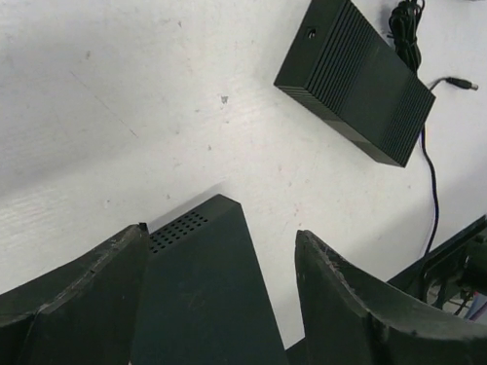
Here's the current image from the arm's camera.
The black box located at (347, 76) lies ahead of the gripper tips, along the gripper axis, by 15.3 cm.
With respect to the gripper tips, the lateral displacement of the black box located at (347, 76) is 7.8 cm right.
